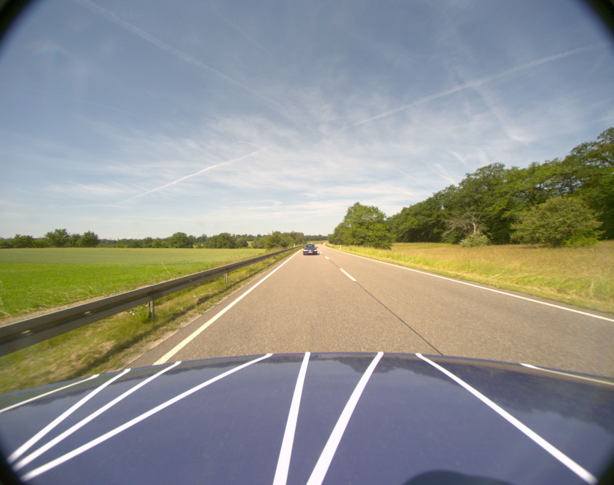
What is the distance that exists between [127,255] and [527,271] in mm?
74322

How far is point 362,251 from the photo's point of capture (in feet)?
108

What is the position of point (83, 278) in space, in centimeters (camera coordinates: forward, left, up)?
(2381, 2479, -374)

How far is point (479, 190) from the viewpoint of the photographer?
61.0 metres

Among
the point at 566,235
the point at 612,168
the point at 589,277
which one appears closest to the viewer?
the point at 589,277

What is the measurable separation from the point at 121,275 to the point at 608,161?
76.6 meters

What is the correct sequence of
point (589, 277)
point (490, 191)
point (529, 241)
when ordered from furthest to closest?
point (490, 191)
point (529, 241)
point (589, 277)

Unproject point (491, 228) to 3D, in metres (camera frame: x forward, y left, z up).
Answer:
(59.18, -50.26, 4.39)

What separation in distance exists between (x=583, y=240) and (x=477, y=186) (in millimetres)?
49009

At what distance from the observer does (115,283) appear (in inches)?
821

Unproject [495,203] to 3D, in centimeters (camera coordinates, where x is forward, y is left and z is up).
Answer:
(5792, -5032, 1111)

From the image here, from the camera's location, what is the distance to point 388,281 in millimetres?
8934

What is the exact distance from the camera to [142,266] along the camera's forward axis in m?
35.2

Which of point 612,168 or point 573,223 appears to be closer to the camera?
point 573,223

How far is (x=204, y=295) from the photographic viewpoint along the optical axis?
7.39 metres

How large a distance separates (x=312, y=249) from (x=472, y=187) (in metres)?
58.8

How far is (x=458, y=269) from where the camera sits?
39.0 feet

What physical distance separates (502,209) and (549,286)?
6418cm

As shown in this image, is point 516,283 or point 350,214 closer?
point 516,283

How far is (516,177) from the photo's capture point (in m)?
48.0

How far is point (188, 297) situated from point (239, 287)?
175 cm

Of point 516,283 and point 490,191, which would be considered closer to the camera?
point 516,283

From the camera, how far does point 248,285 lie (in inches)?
346
